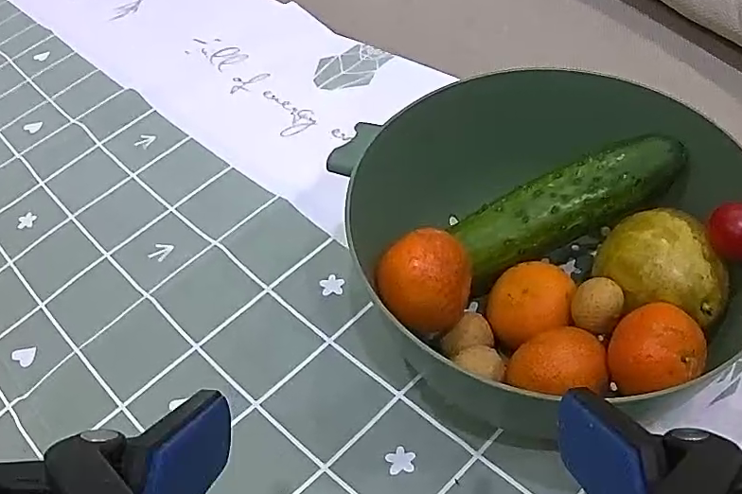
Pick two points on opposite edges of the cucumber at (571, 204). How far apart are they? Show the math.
Physical span ~ 3.5 cm
Edge pixels: (553, 169), (586, 233)
Span in the image = sqrt((586 - 553)**2 + (233 - 169)**2) = 72 px
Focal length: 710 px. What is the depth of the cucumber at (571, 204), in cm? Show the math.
Depth = focal length * physical span / span in the image = 710 * 3.5 / 72 = 34.5 cm
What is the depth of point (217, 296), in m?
0.370
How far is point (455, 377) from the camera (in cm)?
25.0
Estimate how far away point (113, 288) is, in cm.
37.7
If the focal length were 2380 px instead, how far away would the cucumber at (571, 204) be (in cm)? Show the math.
Depth = focal length * physical span / span in the image = 2380 * 3.5 / 72 = 115.7 cm
